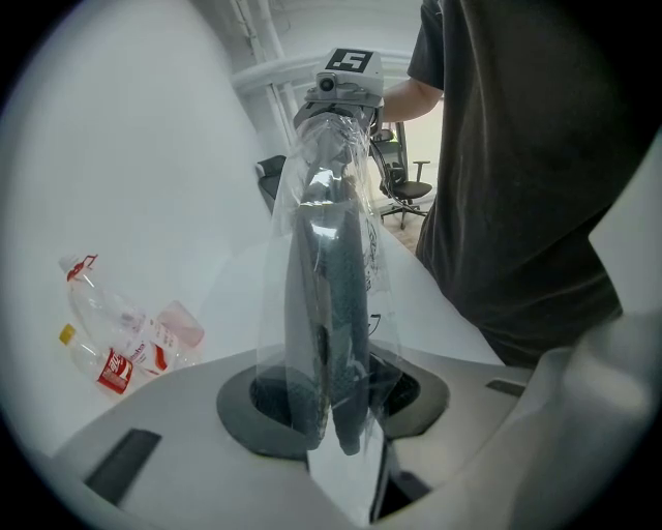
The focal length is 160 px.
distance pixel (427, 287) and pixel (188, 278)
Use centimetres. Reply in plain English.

Pixel (427, 287) and pixel (188, 278) are 58.8 cm apart.

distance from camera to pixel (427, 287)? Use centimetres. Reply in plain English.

Looking through the camera, pixel (427, 287) is about 26.1 cm away.

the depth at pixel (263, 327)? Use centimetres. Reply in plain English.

The camera's distance to pixel (263, 327) comes out to 28.2 cm.

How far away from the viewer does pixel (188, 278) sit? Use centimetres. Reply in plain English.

Along the camera's viewing axis, pixel (188, 278) is 35.1 cm out.

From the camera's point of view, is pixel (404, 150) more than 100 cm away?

yes

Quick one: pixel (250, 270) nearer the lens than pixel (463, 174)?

no

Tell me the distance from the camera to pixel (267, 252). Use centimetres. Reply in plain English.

From the lens, pixel (267, 252) is about 53.7 cm away.

